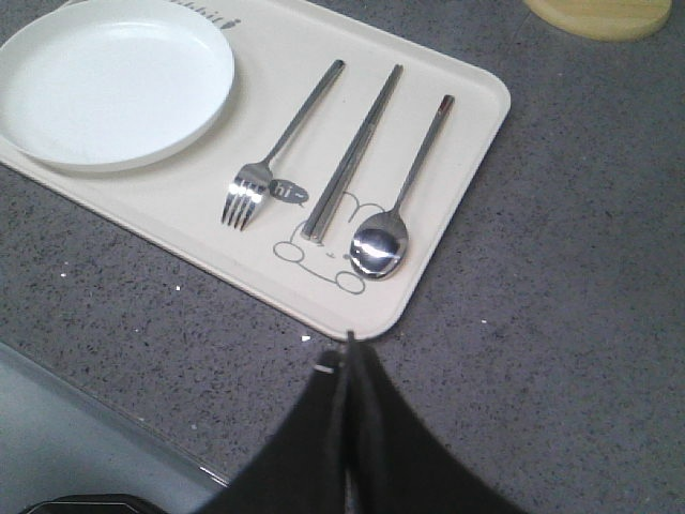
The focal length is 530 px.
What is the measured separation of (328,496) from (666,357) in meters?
0.33

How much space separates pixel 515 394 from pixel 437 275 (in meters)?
0.09

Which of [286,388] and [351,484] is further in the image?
[286,388]

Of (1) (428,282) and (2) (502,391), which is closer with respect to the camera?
(2) (502,391)

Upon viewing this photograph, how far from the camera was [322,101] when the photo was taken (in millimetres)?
427

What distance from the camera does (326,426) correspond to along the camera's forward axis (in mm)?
81

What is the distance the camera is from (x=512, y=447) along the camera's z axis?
29.5 centimetres

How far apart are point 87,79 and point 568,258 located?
1.278 ft

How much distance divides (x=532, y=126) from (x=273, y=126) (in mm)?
206

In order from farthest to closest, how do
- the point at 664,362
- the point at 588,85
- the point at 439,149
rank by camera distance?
1. the point at 588,85
2. the point at 439,149
3. the point at 664,362

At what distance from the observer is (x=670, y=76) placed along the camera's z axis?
464 millimetres

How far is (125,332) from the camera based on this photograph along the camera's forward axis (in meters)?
0.32

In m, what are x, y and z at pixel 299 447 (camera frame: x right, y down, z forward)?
(-0.006, 0.029, 0.076)

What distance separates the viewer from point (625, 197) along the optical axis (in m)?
0.39

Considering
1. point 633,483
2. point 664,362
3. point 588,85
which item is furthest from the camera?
point 588,85

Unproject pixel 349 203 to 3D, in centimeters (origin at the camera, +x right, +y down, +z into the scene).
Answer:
(0.7, -2.9, 37.6)

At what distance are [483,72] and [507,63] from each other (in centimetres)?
4.5

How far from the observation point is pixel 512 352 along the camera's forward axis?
0.32 meters

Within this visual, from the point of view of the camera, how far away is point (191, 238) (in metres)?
0.35

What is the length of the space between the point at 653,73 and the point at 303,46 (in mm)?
307

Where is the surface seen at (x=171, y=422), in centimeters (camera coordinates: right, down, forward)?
(-9.3, 9.8, 29.4)

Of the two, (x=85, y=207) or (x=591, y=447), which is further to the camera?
(x=85, y=207)

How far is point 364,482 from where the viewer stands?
0.244ft
